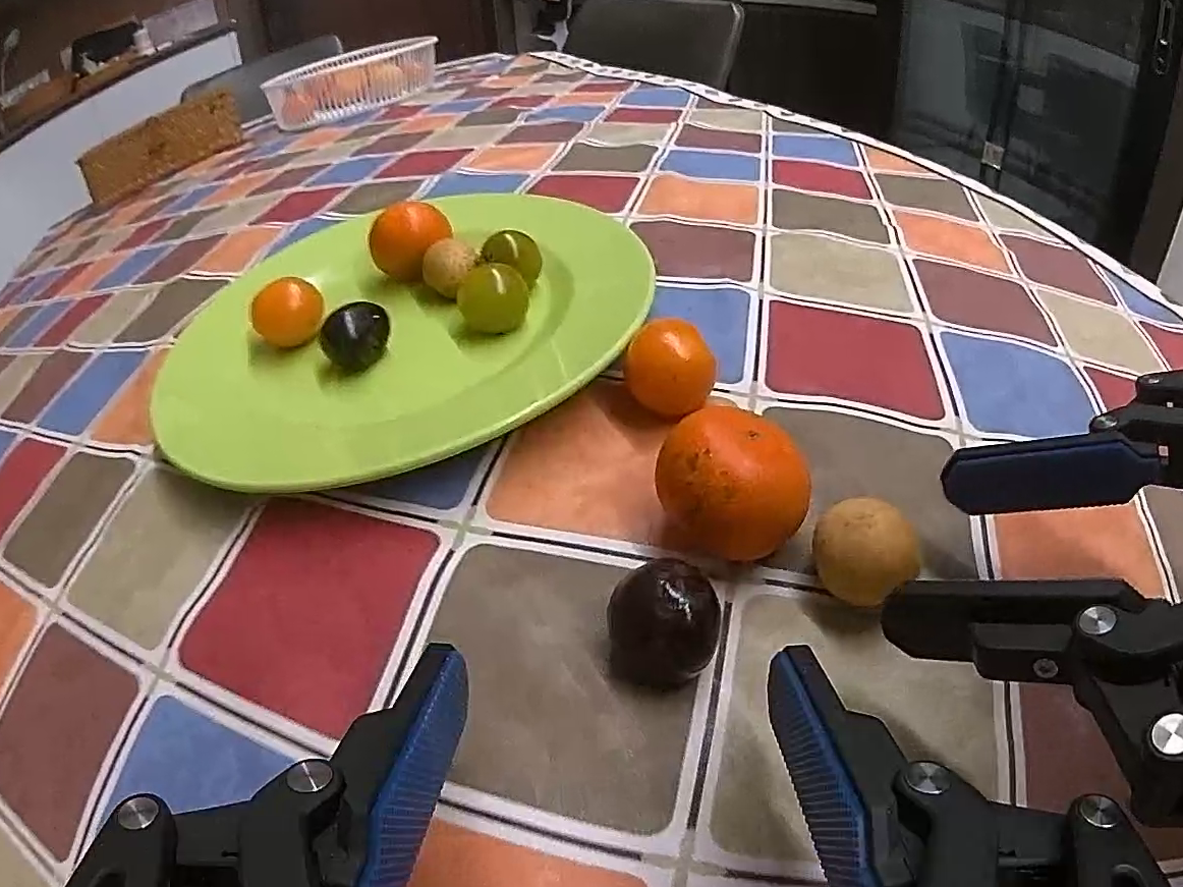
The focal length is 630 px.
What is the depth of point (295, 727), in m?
0.135
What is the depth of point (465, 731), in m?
0.136
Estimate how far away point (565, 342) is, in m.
0.213
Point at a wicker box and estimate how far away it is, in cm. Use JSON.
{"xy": [161, 145], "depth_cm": 59.9}
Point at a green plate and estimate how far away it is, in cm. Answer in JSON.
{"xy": [268, 437], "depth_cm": 19.2}
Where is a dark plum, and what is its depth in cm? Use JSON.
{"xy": [662, 624], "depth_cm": 13.3}
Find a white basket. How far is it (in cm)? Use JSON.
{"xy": [348, 78], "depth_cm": 61.8}
